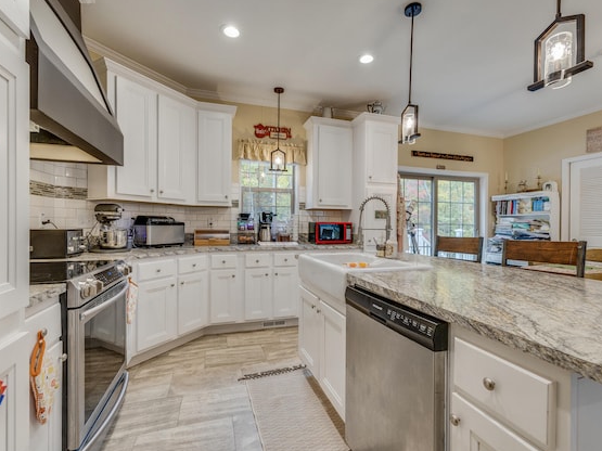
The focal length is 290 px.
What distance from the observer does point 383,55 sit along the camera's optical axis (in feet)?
9.03

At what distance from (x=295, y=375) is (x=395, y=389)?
1.39m

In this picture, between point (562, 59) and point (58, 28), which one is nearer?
point (562, 59)

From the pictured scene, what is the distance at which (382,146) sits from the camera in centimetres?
362

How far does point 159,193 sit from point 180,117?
840 mm

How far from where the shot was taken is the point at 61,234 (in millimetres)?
1753

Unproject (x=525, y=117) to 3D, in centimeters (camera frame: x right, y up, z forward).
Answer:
(338, 163, 429)

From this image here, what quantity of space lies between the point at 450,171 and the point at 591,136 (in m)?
1.76

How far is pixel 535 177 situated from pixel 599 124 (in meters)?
0.98

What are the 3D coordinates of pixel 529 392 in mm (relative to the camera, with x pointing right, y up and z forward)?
(521, -381, 647)

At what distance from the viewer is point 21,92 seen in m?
0.84

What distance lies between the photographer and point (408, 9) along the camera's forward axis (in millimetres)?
2115

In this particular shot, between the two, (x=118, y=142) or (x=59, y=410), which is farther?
(x=118, y=142)

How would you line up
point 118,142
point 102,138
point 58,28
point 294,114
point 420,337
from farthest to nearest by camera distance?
1. point 294,114
2. point 118,142
3. point 102,138
4. point 58,28
5. point 420,337

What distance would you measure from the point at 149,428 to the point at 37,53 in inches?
76.1

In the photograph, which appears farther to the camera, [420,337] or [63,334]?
[63,334]

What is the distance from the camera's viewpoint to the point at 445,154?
4.73 meters

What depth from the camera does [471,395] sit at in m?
0.80

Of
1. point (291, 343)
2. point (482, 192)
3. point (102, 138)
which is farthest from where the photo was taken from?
point (482, 192)

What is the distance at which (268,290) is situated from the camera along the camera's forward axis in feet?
10.4

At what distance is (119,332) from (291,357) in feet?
4.56

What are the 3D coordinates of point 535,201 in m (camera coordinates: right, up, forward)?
(3.59, 0.37, 4.36)

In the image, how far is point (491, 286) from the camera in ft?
3.81
